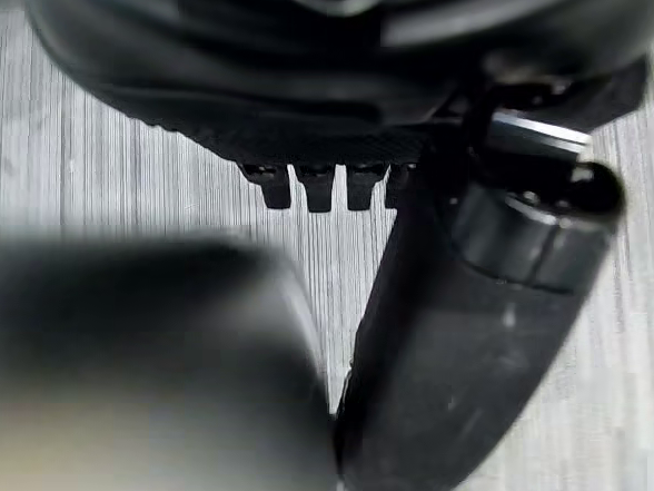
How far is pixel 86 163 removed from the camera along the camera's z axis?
25.37 inches

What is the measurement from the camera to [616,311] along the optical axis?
63.3cm

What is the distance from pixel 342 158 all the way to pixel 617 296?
2.659 ft

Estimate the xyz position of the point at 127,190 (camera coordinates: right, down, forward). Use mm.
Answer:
(-364, -99, 641)

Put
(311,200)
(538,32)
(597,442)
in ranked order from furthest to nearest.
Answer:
(597,442) > (311,200) > (538,32)

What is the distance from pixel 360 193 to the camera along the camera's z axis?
147mm

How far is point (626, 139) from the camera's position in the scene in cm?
67.1

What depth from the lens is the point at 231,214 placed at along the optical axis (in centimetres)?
63.9

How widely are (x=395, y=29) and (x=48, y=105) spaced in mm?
841

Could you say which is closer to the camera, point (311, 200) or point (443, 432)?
point (443, 432)

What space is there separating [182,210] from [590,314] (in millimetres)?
803

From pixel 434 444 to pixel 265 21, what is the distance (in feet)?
0.251

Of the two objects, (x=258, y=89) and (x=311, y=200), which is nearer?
(x=258, y=89)

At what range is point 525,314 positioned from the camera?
4.5 cm

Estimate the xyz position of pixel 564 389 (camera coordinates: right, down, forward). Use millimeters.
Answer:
(450, 272, 610)

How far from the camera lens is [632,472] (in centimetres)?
59.4

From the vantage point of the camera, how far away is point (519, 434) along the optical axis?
59.4 centimetres

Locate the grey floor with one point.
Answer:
(139, 176)
